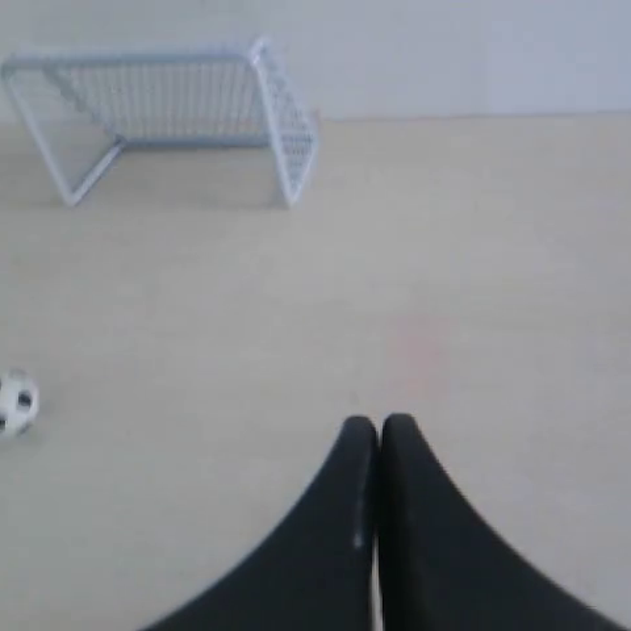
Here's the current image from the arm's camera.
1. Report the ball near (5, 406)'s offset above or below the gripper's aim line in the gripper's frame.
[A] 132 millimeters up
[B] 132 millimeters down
B
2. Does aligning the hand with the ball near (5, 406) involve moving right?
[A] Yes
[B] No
B
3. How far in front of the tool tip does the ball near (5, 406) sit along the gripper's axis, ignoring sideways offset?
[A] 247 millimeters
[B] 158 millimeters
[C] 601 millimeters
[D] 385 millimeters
A
